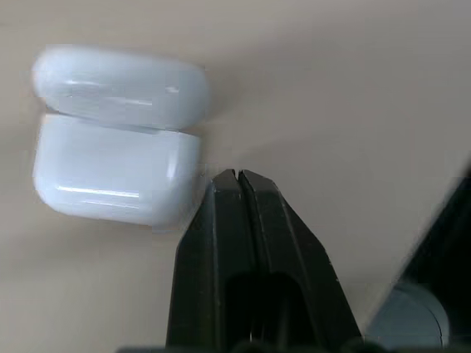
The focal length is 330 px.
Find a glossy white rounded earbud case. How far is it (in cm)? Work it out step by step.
Location: (114, 161)
Endpoints: (102, 218), (126, 53)
Size in pixels = √((126 − 102)² + (218 − 53)²) = 167 px
Physical size ≈ 4.4 cm
Distance from the camera = focal length × physical size / size in pixels = 330 × 4.4 / 167 = 8.7 cm
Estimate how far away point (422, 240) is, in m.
0.118
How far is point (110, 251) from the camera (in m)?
0.098
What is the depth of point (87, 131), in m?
0.086
